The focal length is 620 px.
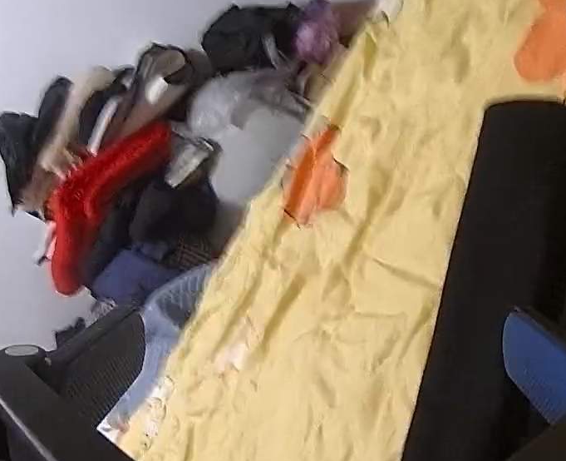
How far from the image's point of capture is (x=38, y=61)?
2.388m

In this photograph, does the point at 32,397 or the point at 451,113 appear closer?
the point at 32,397

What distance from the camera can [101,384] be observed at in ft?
0.378

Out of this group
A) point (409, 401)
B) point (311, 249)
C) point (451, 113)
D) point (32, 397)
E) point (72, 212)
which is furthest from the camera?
point (72, 212)

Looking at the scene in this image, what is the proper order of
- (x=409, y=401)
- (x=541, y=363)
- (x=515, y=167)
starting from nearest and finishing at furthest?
1. (x=541, y=363)
2. (x=515, y=167)
3. (x=409, y=401)

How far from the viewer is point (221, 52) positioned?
7.171ft

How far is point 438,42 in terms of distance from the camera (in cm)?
36.4

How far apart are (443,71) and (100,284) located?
187.4cm

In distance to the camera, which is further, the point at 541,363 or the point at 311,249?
the point at 311,249

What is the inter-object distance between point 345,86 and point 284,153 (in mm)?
1404

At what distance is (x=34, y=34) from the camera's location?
233.1cm

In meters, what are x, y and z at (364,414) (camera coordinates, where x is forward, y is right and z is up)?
(0.284, 0.037, -0.088)

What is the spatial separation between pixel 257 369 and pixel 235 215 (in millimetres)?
1515

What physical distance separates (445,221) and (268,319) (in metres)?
0.211

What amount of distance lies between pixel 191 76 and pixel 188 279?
1234mm

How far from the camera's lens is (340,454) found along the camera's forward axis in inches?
11.38

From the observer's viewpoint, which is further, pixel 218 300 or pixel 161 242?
pixel 161 242

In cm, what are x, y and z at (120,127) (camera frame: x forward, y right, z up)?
(206.7, -56.1, 34.5)

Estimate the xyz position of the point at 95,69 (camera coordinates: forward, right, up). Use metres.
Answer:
(2.316, -0.746, 0.620)

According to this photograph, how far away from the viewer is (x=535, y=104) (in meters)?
0.205

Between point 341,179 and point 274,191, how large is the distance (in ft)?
0.597

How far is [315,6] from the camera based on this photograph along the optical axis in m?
2.043

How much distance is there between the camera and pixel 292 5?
2125 millimetres
